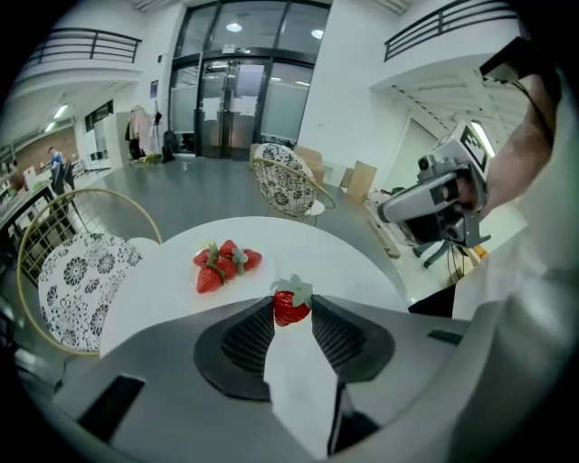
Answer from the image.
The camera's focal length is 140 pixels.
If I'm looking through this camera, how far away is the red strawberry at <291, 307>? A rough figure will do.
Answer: I'd estimate 0.1 m.
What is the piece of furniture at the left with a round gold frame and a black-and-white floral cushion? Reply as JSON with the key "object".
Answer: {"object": "chair"}
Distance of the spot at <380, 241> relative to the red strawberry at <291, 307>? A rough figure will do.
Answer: It comes to 2.3 m.
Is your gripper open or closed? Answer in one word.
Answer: Open
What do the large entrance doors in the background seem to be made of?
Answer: Glass with dark frames
